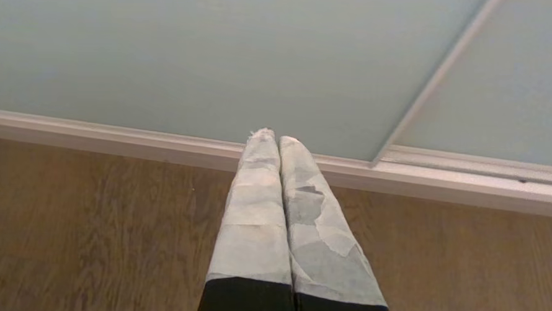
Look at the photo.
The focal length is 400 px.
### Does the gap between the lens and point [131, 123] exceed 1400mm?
no

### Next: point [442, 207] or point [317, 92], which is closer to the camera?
point [317, 92]

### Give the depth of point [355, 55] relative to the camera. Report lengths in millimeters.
~483mm

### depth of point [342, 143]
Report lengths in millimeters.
~649mm

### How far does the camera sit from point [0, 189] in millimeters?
~677mm

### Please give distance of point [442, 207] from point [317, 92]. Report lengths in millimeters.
~387mm

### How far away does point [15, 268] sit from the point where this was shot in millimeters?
~621mm

